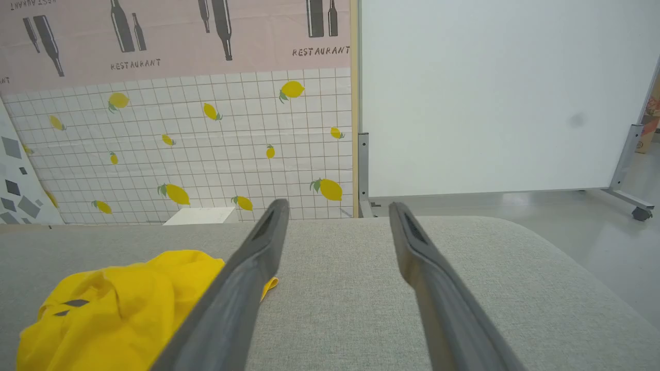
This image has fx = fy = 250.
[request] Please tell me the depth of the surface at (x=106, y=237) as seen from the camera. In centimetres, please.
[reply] Somewhere near 41.6 cm.
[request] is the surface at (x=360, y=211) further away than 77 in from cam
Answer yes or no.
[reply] No
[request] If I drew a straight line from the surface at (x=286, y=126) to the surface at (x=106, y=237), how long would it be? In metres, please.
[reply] I'd say 0.554 m.
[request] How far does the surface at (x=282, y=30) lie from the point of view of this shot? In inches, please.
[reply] Estimated at 28.5 in.
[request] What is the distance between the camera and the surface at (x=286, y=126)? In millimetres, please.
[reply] 831 mm from the camera.
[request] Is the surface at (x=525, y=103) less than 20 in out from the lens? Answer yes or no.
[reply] No
